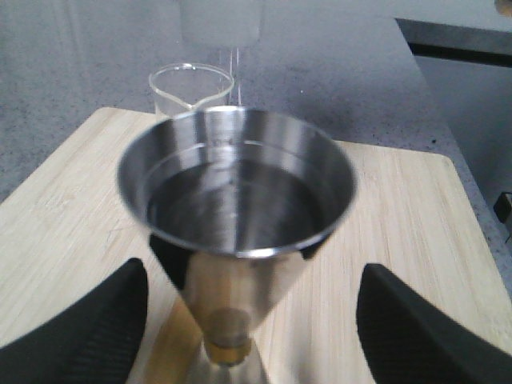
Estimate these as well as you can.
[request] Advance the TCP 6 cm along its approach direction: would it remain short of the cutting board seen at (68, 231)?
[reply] Yes
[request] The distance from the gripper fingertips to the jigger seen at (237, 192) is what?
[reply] 3.0 cm from the fingertips.
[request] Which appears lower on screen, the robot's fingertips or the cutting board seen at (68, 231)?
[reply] The robot's fingertips are lower in the 2D image.
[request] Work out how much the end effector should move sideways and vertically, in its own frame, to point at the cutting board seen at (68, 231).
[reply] Move 9.8 cm to the left and 3.0 cm down.
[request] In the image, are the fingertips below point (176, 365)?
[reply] No.
